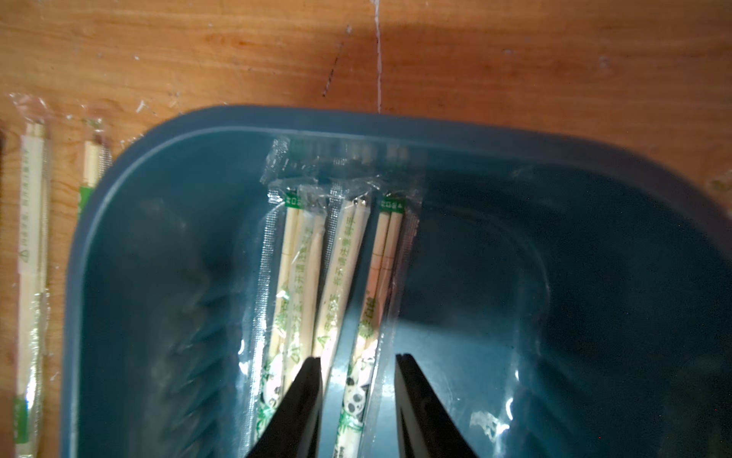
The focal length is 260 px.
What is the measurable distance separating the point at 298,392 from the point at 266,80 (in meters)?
0.126

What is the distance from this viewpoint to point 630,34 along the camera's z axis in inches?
4.07

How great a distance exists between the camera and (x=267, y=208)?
0.397 ft

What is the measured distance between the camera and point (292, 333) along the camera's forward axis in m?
0.123

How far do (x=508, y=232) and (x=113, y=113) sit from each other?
0.211m

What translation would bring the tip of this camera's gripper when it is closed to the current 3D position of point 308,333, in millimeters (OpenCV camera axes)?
(-24, -2, 27)

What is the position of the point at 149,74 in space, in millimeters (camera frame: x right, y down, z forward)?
(-111, -74, 136)

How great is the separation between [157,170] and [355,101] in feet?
0.274

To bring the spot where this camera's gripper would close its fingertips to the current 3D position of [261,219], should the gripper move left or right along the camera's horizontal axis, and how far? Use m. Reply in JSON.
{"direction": "left", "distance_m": 0.047}

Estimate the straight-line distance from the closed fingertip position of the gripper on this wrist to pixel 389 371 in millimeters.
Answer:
37

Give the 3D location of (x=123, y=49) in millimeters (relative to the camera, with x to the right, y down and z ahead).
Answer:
(-126, -87, 137)

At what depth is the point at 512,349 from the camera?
0.378 feet

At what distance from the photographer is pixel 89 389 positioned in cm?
7.7

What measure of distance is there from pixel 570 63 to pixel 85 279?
18.5 centimetres

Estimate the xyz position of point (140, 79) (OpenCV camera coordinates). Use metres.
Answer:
(-0.117, -0.072, 0.137)

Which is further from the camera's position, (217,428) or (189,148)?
(217,428)

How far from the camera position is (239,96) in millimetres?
129

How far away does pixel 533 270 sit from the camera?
0.355 feet

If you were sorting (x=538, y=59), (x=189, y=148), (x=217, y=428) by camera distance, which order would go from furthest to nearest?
(x=217, y=428)
(x=538, y=59)
(x=189, y=148)

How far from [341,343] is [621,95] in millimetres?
158

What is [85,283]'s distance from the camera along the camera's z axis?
0.233 ft

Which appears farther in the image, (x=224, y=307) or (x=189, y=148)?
(x=224, y=307)

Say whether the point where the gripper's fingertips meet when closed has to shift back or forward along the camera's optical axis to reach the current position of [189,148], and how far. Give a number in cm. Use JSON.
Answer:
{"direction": "back", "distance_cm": 2.7}

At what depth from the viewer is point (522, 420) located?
0.371 ft

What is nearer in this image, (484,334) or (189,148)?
(189,148)

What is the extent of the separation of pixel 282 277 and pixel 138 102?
0.120m

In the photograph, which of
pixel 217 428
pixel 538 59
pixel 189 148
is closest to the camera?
pixel 189 148
